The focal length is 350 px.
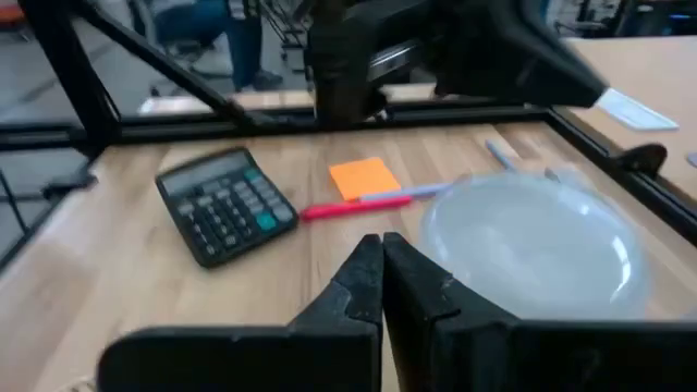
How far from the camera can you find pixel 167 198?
0.388 metres

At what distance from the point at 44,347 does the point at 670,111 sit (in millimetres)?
925

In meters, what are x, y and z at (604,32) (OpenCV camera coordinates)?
(2.290, -1.445, 3.134)

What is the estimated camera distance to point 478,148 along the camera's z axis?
52.4cm

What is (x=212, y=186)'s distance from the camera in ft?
1.327

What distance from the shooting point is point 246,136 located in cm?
55.1

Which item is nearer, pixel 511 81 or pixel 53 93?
pixel 511 81

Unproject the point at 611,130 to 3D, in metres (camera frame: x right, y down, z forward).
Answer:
(0.430, -0.105, 0.575)

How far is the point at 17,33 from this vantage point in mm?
3260

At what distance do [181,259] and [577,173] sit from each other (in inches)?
19.62

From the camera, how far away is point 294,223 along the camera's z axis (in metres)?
0.382

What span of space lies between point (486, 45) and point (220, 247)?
0.291 m

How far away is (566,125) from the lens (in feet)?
1.783

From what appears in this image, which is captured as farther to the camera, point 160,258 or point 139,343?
point 160,258

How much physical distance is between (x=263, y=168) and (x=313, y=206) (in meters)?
0.119

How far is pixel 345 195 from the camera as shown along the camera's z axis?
43.2 cm

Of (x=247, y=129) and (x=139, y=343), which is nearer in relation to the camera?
(x=139, y=343)

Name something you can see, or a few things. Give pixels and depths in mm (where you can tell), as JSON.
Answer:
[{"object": "red pen", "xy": [354, 205], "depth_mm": 413}, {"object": "dome", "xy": [535, 245]}, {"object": "orange note", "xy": [365, 178], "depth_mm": 461}]
